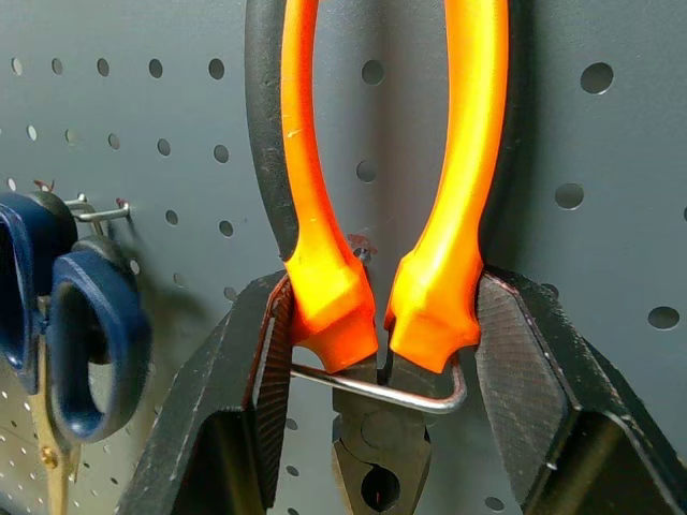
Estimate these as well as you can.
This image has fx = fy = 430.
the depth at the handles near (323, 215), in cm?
Around 8.0cm.

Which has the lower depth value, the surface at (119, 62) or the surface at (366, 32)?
It's the surface at (366, 32).

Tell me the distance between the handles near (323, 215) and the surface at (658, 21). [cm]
Estimated: 7.6cm.

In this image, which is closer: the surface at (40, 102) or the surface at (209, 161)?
The surface at (209, 161), by the look of it.

